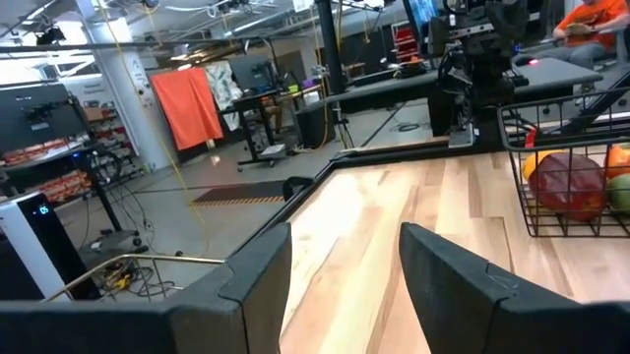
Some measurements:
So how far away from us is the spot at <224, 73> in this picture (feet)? 18.9ft
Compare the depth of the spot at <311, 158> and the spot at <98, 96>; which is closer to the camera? the spot at <311, 158>
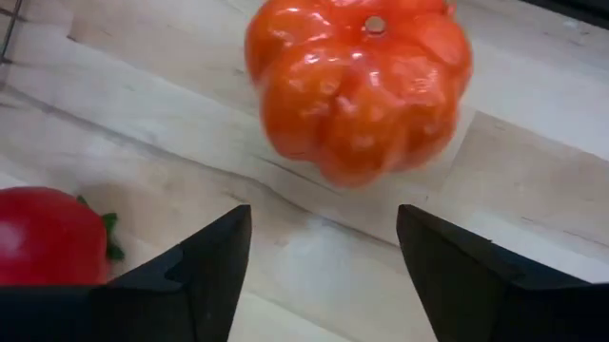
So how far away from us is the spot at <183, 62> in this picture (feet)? 0.5ft
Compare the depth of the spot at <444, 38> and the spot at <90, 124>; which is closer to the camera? the spot at <444, 38>
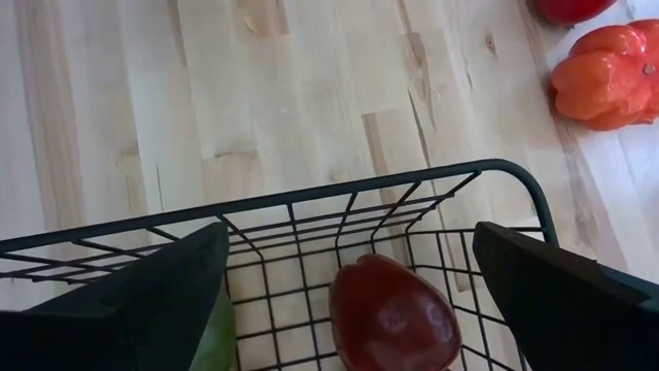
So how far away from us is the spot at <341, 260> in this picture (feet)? 0.8ft
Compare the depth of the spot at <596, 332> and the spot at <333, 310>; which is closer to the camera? the spot at <596, 332>
